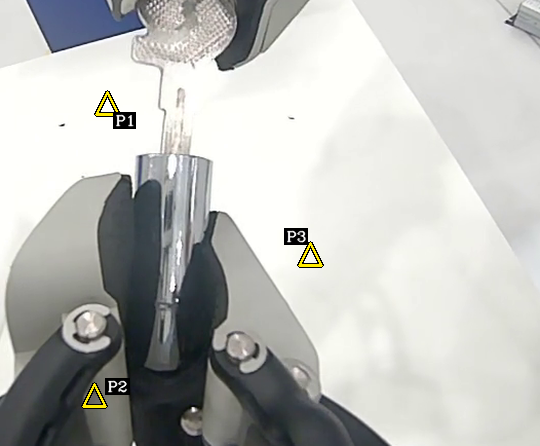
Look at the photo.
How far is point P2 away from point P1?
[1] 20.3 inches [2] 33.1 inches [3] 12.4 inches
[1] 20.3 inches
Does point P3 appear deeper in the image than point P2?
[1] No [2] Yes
[2] Yes
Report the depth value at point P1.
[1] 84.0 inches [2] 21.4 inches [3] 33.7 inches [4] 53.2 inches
[2] 21.4 inches
